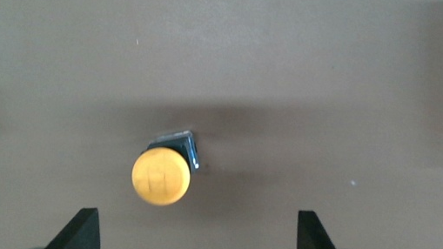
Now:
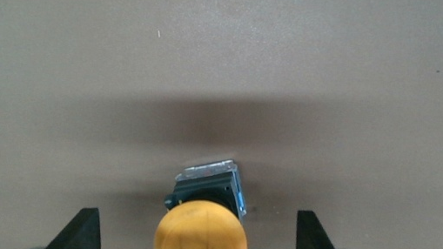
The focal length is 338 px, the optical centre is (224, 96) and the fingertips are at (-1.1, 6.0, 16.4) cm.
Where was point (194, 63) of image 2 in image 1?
[162, 63]
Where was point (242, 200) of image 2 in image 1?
[195, 157]
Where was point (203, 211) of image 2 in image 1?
[162, 153]
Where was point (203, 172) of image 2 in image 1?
[168, 138]
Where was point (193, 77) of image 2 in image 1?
[162, 73]
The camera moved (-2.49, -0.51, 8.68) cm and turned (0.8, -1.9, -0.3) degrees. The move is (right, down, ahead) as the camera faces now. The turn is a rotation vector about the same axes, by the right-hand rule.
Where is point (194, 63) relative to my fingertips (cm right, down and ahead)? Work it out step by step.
Same point in image 1: (162, 63)
Lens distortion: small
Corrected for the turn = (162, 63) rotated by (-0.8, 1.9, 0.3) degrees = (174, 68)
Disparity in x = 174 - 194 = -20 px
Pixels from centre = 174 - 224 = -50 px
Depth = (focal length × move right - pixels from centre × move ahead) / disparity = (338 × (-2.49) - (-50) × 8.68) / (-20) = (-841.62 - (-434)) / (-20) = -407.62 / (-20) = 20.4 cm
Right of the camera = (x - centre x) × depth / focal length = (194 - 224) × 20.4 / 338 = -1.8 cm
Down from the camera = (y - centre y) × depth / focal length = (63 - 96) × 20.4 / 338 = -2.0 cm
Offset = (right, down, depth) - fingertips = (-1.8, -2.0, 20.4) - (-1.1, 6.0, 16.4) = (-0.7, -8.0, 4.0) cm
Between the fingers? no
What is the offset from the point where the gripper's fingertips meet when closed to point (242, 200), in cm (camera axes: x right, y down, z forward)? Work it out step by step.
Same point in image 1: (195, 157)
Lens distortion: small
Corrected for the turn = (195, 157) rotated by (-0.8, 1.9, 0.3) degrees = (206, 162)
Disparity in y = 162 - 200 = -38 px
Pixels from centre = 162 - 96 = 66 px
Depth = (focal length × move down - pixels from centre × move ahead) / disparity = (338 × (-0.51) - 66 × 8.68) / (-38) = (-172.38 - 572.88) / (-38) = -745.26 / (-38) = 19.6 cm
Right of the camera = (x - centre x) × depth / focal length = (242 - 224) × 19.6 / 338 = 1.0 cm
Down from the camera = (y - centre y) × depth / focal length = (200 - 96) × 19.6 / 338 = 6.0 cm
Offset = (right, down, depth) - fingertips = (1.0, 6.0, 19.6) - (-1.1, 6.0, 16.4) = (2.1, 0.0, 3.2) cm
Between the fingers? no
